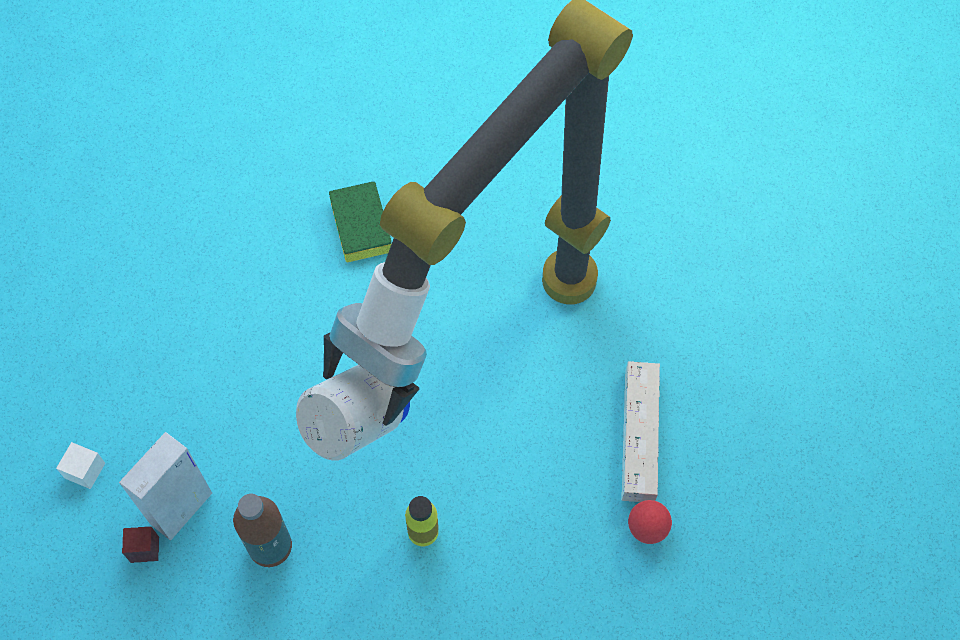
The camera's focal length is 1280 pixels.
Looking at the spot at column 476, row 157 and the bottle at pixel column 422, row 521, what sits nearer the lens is the spot at column 476, row 157.
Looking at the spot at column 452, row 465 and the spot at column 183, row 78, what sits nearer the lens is the spot at column 452, row 465.
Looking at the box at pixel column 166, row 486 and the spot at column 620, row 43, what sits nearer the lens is the spot at column 620, row 43.
